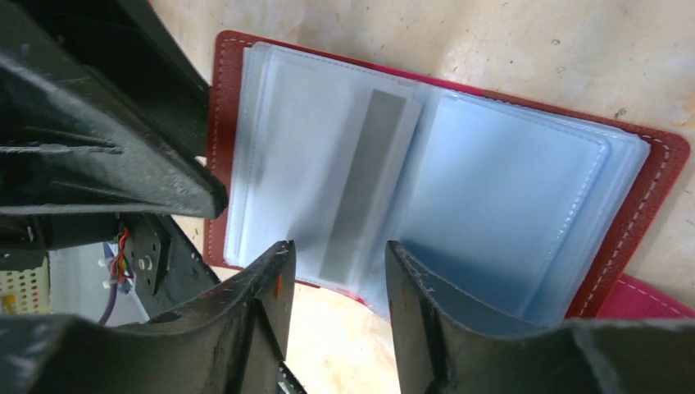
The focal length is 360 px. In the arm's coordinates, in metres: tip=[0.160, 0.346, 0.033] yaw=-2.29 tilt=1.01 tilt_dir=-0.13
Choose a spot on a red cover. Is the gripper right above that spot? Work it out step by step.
Red cover: pixel (667, 159)
Spot straight below the gripper: (338, 248)
Error right in the picture ≈ 0.102 m
Error up in the picture ≈ 0.036 m
Picture right, in the arm's axes = (cos(yaw), sin(yaw)) = (cos(-2.29), sin(-2.29)) = (-0.659, -0.752)
Picture up, in the arm's axes = (-sin(yaw), cos(yaw)) = (0.752, -0.659)
Move = error right · picture right + error up · picture up = 0.102 · (-0.659, -0.752) + 0.036 · (0.752, -0.659) = (-0.040, -0.100) m
Target = tip + move = (0.160, 0.346) + (-0.040, -0.100) = (0.120, 0.246) m
Distance to move = √((-0.040)² + (-0.100)²) = 0.108 m
Lined up (within 0.02 m)? 0.108 ≥ 0.02, so no
